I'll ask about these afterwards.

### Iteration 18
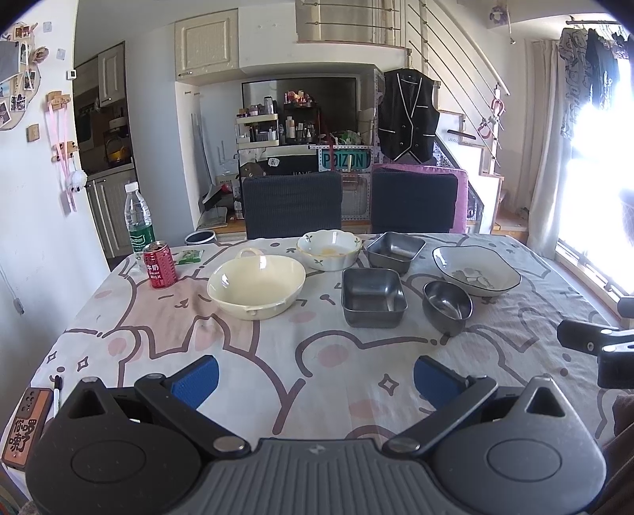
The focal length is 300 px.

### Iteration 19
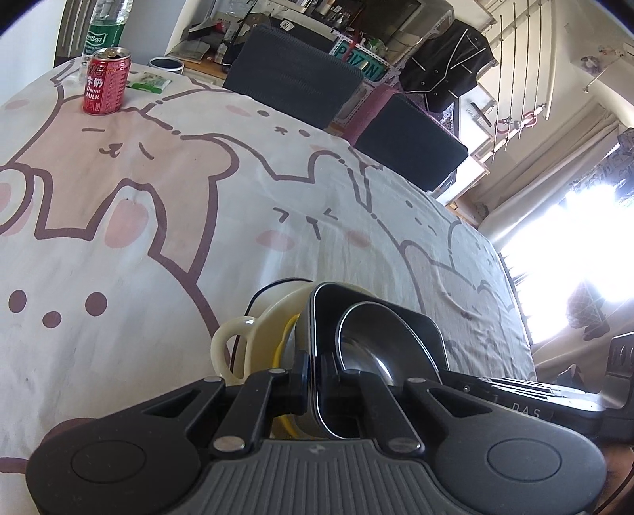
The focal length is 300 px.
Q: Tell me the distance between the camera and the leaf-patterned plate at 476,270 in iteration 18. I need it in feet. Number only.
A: 2.1
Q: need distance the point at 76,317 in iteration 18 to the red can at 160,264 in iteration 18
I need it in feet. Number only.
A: 0.8
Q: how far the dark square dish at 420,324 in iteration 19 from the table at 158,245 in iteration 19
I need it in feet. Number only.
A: 0.8
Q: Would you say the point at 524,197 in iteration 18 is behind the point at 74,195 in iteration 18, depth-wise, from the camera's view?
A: Yes
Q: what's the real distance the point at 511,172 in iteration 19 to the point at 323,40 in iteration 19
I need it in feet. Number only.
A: 7.8
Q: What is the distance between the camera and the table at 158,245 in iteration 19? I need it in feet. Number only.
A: 0.9
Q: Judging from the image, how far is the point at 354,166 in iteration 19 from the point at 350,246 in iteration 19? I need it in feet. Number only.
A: 0.7
